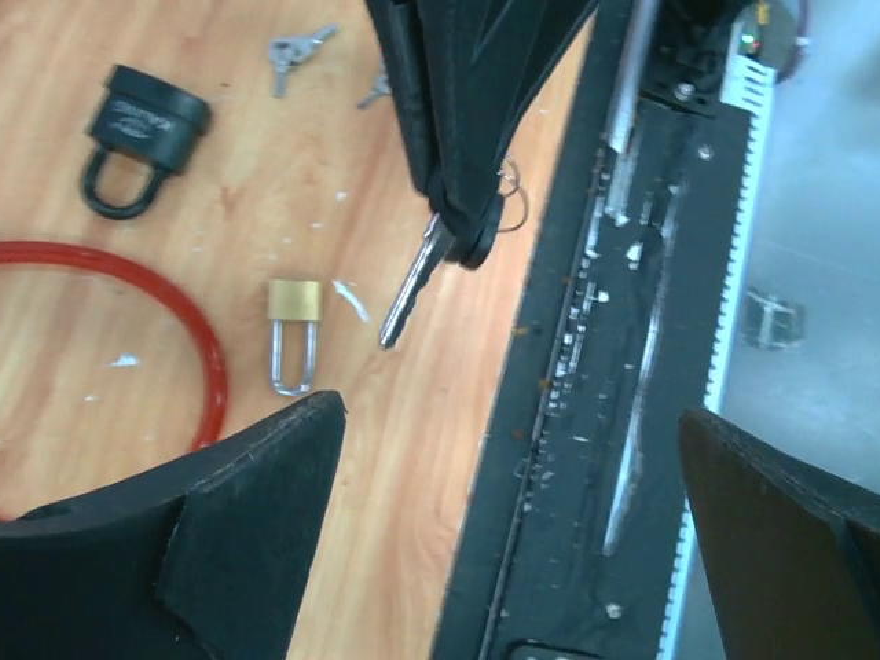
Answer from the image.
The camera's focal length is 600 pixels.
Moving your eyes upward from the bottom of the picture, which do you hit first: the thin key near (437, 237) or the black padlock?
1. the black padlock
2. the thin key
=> 2
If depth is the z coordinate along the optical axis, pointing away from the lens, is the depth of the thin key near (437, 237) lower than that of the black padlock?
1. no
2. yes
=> 2
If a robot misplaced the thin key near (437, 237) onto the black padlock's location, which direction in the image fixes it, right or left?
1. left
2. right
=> 2
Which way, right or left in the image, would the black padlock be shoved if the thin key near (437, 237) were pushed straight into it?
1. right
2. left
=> 2
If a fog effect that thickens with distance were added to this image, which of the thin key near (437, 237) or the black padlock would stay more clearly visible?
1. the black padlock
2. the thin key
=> 2
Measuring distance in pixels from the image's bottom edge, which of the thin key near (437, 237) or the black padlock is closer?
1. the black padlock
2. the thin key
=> 2
